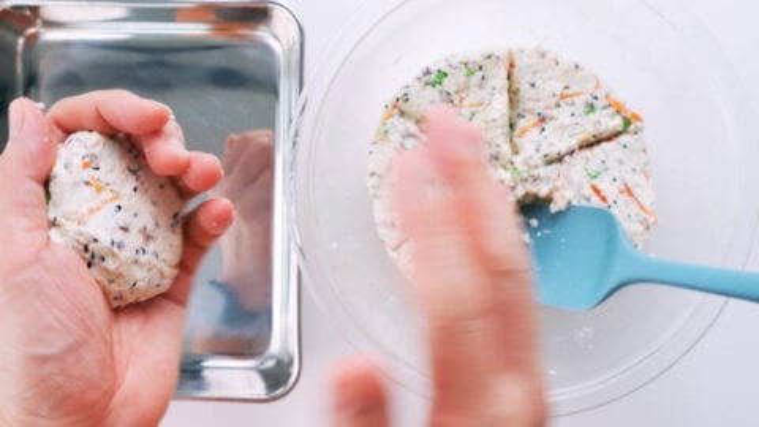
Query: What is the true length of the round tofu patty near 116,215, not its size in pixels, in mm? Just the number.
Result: 77
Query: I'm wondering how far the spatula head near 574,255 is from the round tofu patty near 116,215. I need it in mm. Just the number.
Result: 199
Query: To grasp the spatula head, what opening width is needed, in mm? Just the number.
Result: 44
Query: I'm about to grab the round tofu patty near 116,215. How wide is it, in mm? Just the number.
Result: 54
